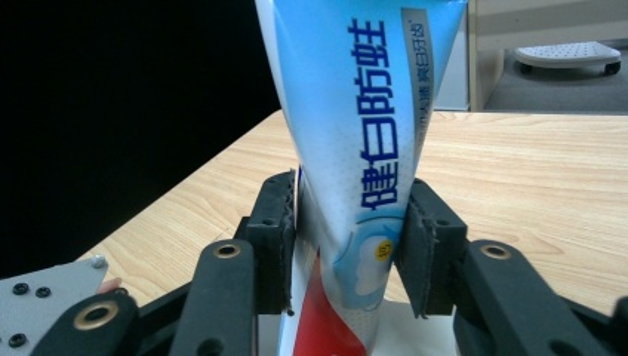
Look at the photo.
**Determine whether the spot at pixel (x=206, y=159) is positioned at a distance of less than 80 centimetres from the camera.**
no

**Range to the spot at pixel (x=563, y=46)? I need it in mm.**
Roughly 1483 millimetres from the viewpoint.

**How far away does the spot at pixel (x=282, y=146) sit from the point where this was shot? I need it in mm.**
About 448 millimetres.

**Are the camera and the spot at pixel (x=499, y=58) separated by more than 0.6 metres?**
yes

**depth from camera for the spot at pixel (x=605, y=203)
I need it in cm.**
I'd say 22.6 centimetres.

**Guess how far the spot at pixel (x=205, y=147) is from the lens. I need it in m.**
The depth is 1.477 metres.

